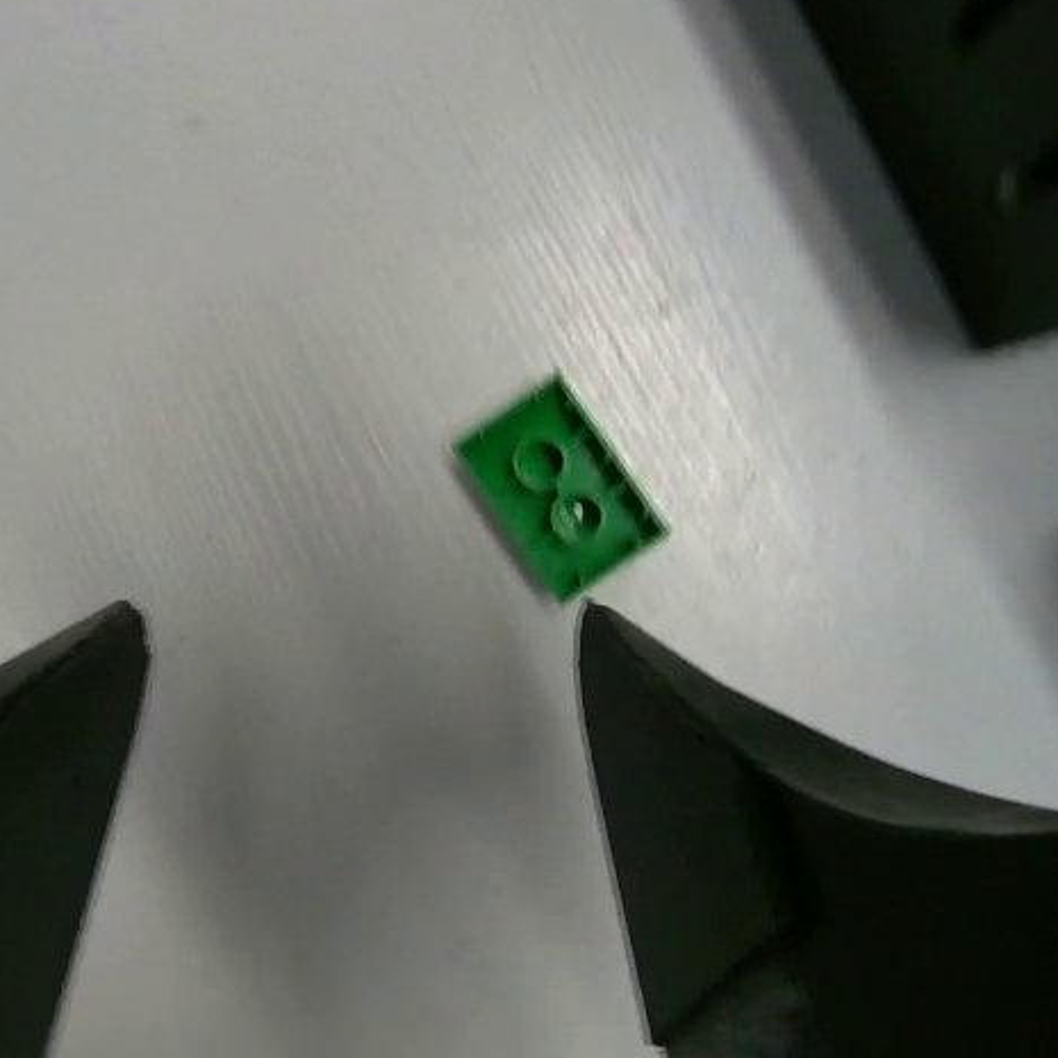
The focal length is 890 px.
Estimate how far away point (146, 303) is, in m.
0.252
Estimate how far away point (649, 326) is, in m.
0.232
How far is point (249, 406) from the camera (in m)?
0.248
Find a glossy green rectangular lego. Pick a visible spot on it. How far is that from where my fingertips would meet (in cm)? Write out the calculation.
Where the fingertips would meet: at (361, 624), depth ≈ 14.9 cm
Glossy green rectangular lego: at (547, 472), depth ≈ 21.8 cm
Ahead = object depth - fingertip depth = 21.8 - 14.9 = 6.9 cm
Right of the fingertips ≈ 4.3 cm
Down from the fingertips ≈ -3.0 cm
Straight-line distance = sqrt(ahead^2 + right^2 + down^2) = sqrt(6.9^2 + 4.3^2 + (-3.0)^2) = 8.7 cm
